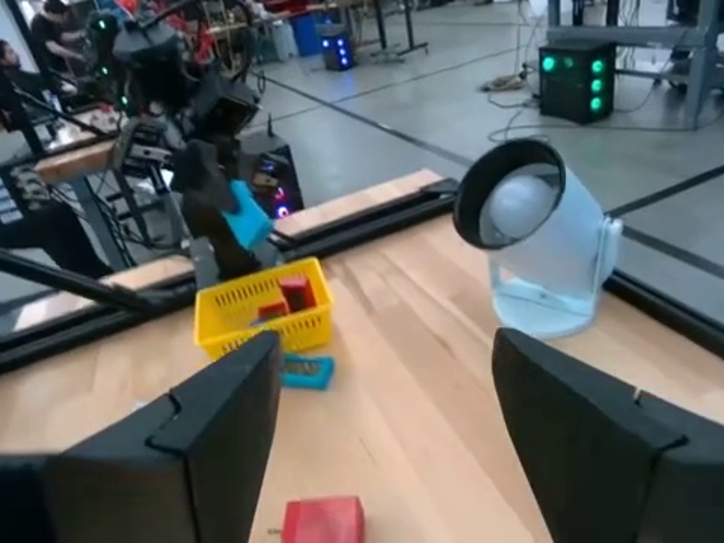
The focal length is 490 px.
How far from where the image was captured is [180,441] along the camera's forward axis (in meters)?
0.060

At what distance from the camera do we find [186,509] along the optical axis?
0.059 metres

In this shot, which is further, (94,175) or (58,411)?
(94,175)

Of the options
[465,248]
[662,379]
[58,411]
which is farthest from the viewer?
[465,248]

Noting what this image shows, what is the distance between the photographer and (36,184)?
175.9cm

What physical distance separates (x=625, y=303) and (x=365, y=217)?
392 mm

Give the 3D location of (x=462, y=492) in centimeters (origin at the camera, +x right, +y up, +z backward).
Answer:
(7.7, -16.9, -37.7)

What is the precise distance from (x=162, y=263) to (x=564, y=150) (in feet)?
9.317

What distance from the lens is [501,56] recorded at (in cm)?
505.2

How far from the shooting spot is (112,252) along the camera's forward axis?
6.271 feet

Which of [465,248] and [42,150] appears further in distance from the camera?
[42,150]

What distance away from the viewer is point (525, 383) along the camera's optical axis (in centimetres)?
9.1

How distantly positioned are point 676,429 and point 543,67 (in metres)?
3.920

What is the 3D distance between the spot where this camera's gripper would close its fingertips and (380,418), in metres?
0.361

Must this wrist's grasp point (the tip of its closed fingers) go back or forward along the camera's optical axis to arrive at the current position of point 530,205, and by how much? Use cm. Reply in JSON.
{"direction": "forward", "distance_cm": 33.1}

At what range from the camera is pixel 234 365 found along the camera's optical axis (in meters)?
0.085

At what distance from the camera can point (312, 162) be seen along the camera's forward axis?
144.65 inches

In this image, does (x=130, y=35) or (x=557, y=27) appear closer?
(x=130, y=35)

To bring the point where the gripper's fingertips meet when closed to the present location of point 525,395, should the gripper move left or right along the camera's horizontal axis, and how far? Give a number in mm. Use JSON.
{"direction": "right", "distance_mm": 23}

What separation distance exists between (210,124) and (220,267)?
0.807 ft

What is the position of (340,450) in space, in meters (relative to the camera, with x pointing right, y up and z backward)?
(-0.019, -0.157, -0.429)

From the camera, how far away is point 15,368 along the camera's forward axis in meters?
0.623

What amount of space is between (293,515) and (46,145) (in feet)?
6.406

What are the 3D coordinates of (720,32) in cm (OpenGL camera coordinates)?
(202.7, 135.3, -281.3)

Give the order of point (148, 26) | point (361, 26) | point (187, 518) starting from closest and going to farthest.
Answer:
point (187, 518) < point (148, 26) < point (361, 26)

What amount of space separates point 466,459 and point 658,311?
25.0cm

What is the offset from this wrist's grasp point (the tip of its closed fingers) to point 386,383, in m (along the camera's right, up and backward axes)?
(0.017, -0.093, -0.377)
